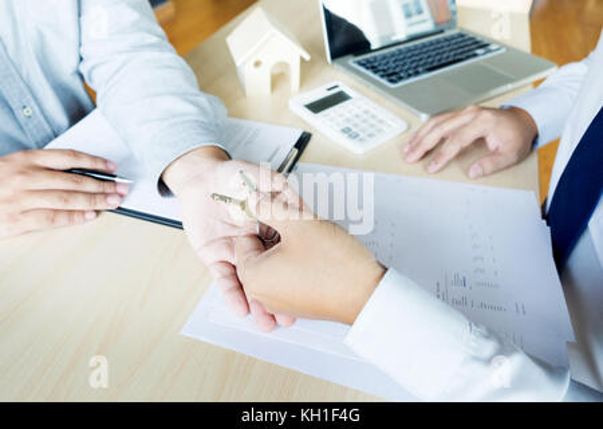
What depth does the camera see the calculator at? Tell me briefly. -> About 70.2 centimetres.
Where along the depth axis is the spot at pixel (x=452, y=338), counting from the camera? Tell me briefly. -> I'd estimate 43.3 centimetres.
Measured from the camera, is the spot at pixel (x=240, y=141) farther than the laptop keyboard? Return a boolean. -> False
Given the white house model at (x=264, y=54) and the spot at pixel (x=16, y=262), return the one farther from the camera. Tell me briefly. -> The white house model at (x=264, y=54) is more distant.
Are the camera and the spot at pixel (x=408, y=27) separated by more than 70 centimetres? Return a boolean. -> True
